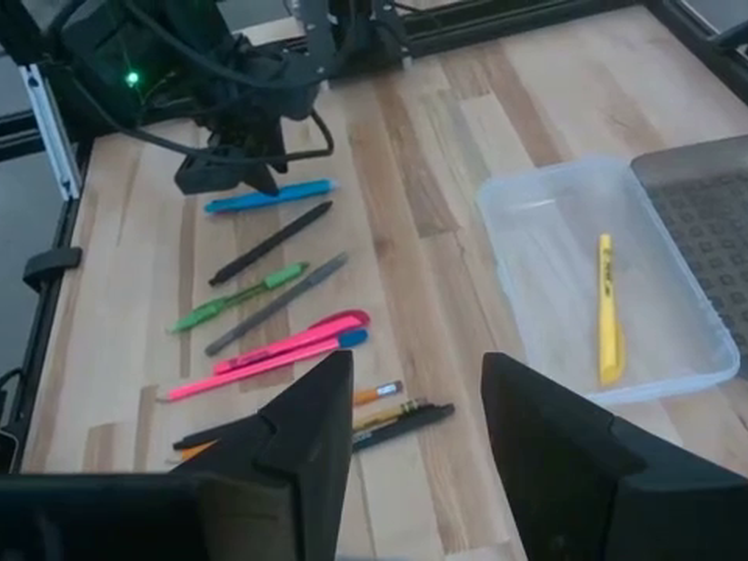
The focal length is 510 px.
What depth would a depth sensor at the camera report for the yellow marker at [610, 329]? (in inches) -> It's about 15.0 in away.
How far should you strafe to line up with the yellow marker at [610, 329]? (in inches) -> 6.7 in right to line up with the yellow marker at [610, 329].
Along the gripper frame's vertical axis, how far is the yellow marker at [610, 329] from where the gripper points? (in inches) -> The up/down move of the end effector in its own frame that lines it up with the yellow marker at [610, 329] is 4.4 in down.
